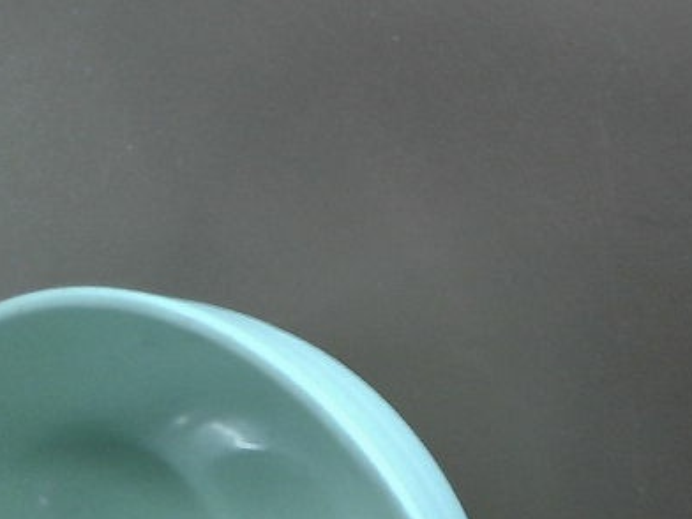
Tell me: the surface at column 410, row 193 or the surface at column 682, row 34, which is nearer the camera?
=> surface at column 682, row 34
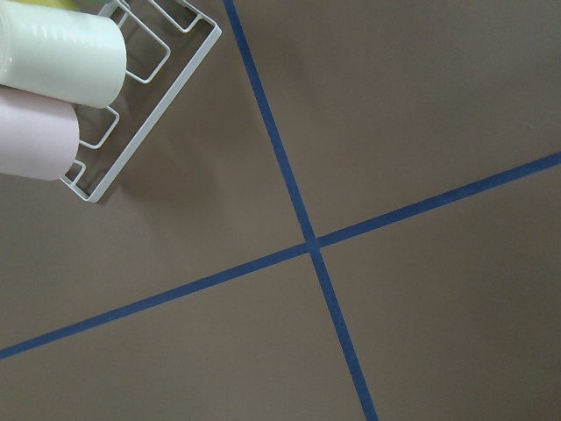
Tell me: the surface at column 432, row 403 or the surface at column 195, row 288, which is nearer the camera?
=> surface at column 432, row 403
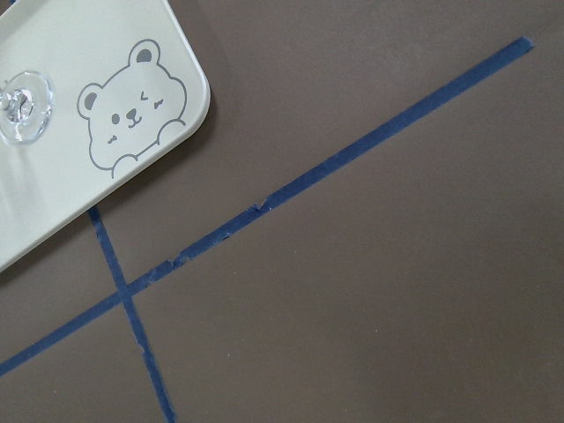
Tell me: the surface at column 512, row 20 or the surface at column 166, row 205, which is nearer the camera?
=> surface at column 512, row 20
